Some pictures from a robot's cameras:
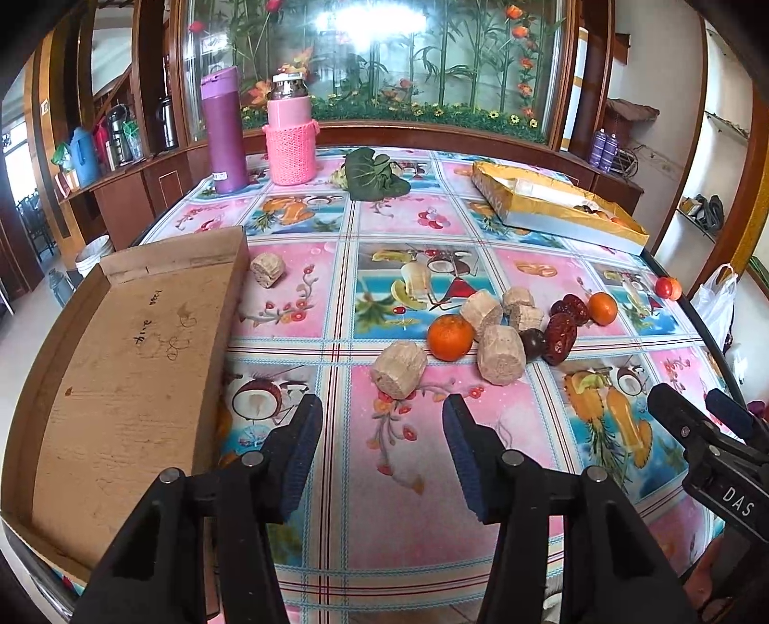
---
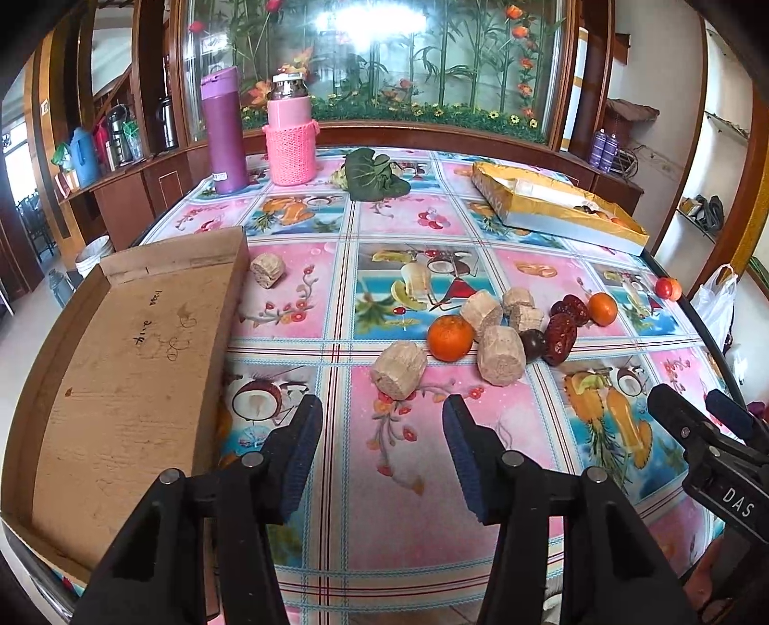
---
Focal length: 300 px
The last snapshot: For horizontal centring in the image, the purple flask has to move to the right.
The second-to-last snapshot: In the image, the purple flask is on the left.
